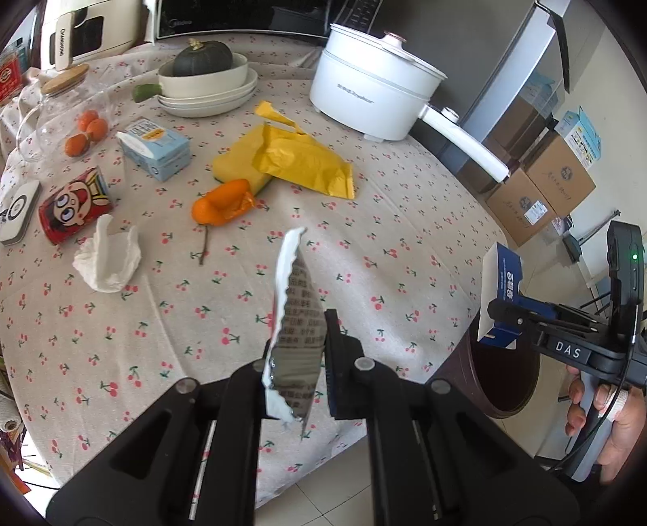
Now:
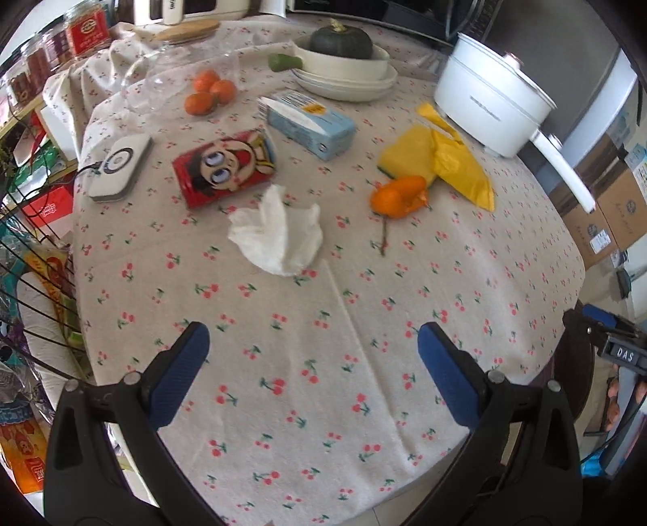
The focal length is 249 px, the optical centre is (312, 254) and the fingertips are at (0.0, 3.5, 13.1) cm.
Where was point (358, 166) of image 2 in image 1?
[194, 180]
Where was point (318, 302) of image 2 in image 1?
[138, 314]
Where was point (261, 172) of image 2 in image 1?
[98, 204]
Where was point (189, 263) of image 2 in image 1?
[56, 290]
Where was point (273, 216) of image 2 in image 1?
[96, 243]
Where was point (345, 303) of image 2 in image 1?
[160, 313]
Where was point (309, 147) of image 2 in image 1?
[149, 171]
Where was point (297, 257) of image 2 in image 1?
[114, 276]
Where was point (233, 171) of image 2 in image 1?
[75, 209]
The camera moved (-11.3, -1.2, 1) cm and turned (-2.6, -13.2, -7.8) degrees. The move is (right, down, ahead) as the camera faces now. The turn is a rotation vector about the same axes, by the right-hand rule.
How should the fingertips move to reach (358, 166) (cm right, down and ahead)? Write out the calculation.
Same point in image 1: (194, 180)
Lens distortion: too large to triangulate
Depth by eye ≈ 26.5 cm
Right of the camera ≈ 5.2 cm
Down from the camera ≈ -9.9 cm
From the fingertips = (right, down, depth) - fingertips = (5.2, -9.9, 26.5) - (0.0, 3.5, 13.1) = (5.2, -13.4, 13.4) cm
Is that point where the fingertips would close? no
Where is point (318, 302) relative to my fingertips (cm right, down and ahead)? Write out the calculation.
Same point in image 1: (138, 314)
Lens distortion: too large to triangulate
Depth by eye ≈ 18.8 cm
Right of the camera = (x - centre x) * depth / focal length = (318 - 312) * 18.8 / 249 = 0.5 cm
Down from the camera = (y - centre y) * depth / focal length = (302 - 254) * 18.8 / 249 = 3.6 cm
From the fingertips = (right, down, depth) - fingertips = (0.5, 3.6, 18.8) - (0.0, 3.5, 13.1) = (0.5, 0.1, 5.7) cm
Is that point where the fingertips would close? no
